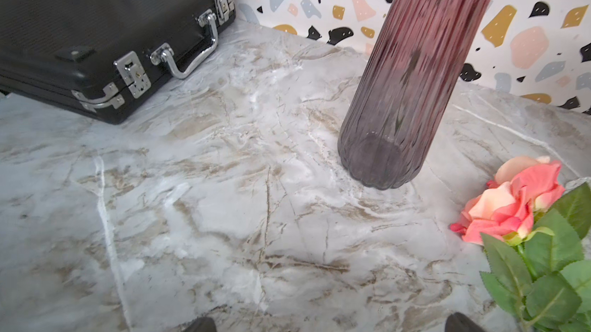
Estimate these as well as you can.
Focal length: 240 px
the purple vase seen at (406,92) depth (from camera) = 20 centimetres.
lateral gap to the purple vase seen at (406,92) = Right 6 centimetres.
